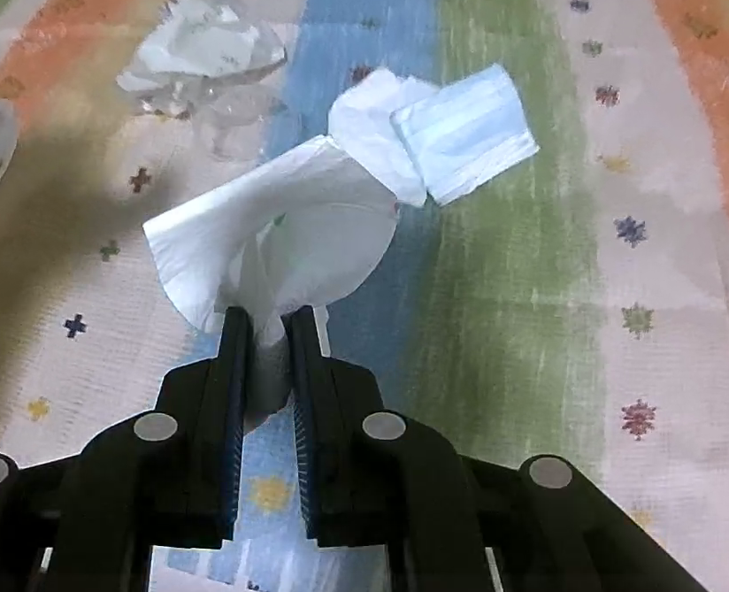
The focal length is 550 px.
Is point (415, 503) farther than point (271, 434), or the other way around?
point (271, 434)

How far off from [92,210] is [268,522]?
0.787 feet

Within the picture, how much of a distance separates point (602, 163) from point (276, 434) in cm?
27.1

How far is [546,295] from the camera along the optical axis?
0.306m

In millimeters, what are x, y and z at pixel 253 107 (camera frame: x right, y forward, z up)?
(-80, 375, 137)

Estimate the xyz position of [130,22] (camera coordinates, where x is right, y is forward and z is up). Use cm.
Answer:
(-21.9, 43.5, 25.7)

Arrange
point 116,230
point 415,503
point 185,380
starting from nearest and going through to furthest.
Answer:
point 415,503 < point 185,380 < point 116,230

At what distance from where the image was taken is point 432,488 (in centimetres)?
7.3

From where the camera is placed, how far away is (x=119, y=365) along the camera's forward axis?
0.287 m

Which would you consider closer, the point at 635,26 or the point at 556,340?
the point at 556,340

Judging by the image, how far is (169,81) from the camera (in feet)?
1.078

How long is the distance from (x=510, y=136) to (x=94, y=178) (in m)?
0.293

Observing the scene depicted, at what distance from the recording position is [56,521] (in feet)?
0.214

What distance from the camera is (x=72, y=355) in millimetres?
290

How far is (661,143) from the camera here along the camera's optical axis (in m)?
0.349

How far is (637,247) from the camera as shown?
12.44 inches

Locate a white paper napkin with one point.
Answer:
(280,226)

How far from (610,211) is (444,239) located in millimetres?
115
